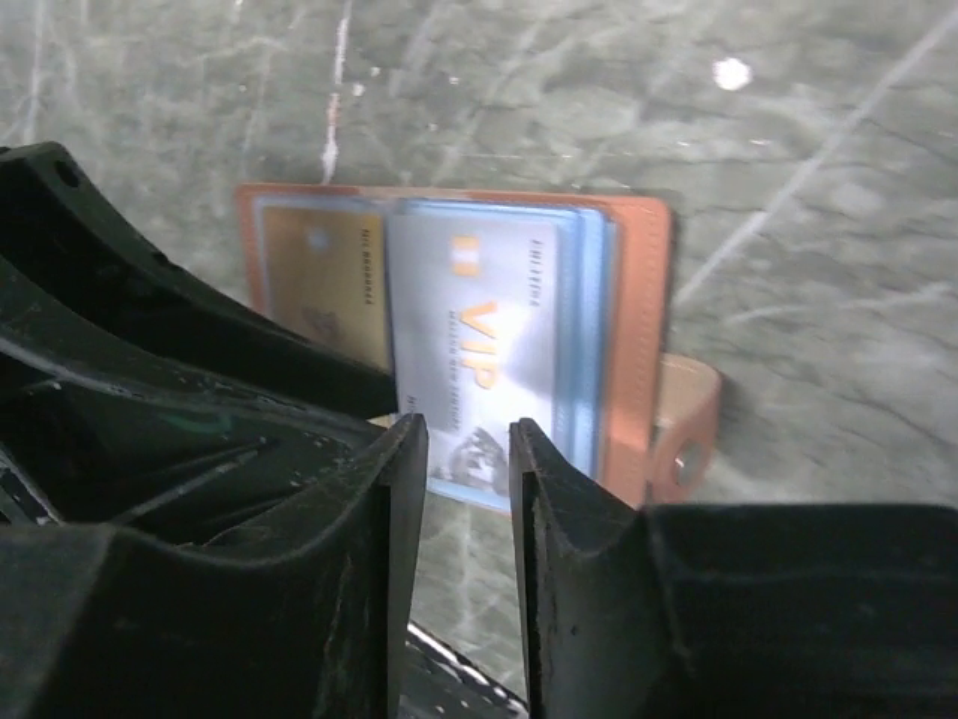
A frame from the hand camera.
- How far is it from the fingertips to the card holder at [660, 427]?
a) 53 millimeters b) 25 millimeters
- a) 53 millimeters
